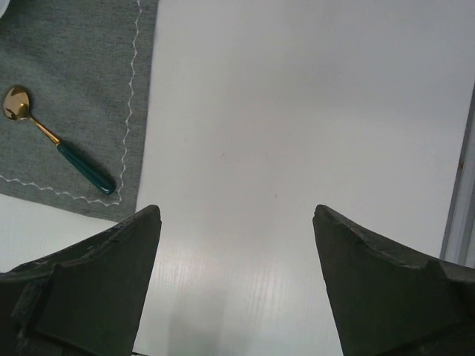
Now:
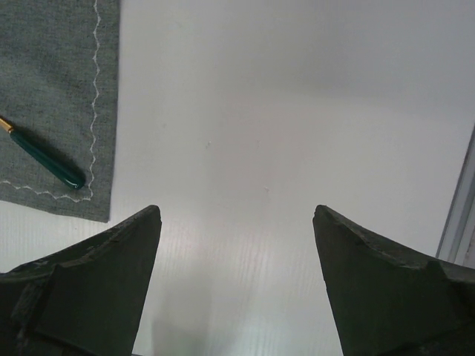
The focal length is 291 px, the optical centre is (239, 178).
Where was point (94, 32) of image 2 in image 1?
[131, 63]
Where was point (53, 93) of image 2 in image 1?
[95, 113]
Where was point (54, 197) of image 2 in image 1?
[88, 201]
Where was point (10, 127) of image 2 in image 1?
[57, 141]
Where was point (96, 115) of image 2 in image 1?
[129, 130]
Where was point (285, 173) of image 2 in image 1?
[291, 180]
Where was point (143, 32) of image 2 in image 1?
[171, 61]
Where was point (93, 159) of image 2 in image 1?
[124, 168]
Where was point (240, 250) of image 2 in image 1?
[251, 252]
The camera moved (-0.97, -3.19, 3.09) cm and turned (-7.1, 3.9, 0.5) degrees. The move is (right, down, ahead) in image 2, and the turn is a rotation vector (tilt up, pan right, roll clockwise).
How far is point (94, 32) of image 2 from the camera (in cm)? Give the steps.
In image 1: (131, 63)
Lens distortion: small
Without the rotation = (131, 63) rotated by (7.1, -3.9, -0.5) degrees = (99, 16)
Parallax in y = 16 - 32 = -16 px
Pixels from centre = 16 - 178 = -162 px
Depth = (focal length · move down - pixels from centre · move ahead) / parallax = (291 · (-3.19) - (-162) · 3.09) / (-16) = (-928.29 - (-500.58)) / (-16) = -427.71 / (-16) = 26.7 cm
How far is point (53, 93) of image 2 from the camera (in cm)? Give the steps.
In image 1: (95, 113)
Lens distortion: small
Without the rotation = (95, 113) rotated by (7.1, -3.9, -0.5) degrees = (63, 72)
Parallax in y = 72 - 93 = -21 px
Pixels from centre = 72 - 178 = -106 px
Depth = (focal length · move down - pixels from centre · move ahead) / parallax = (291 · (-3.19) - (-106) · 3.09) / (-21) = (-928.29 - (-327.54)) / (-21) = -600.75 / (-21) = 28.6 cm
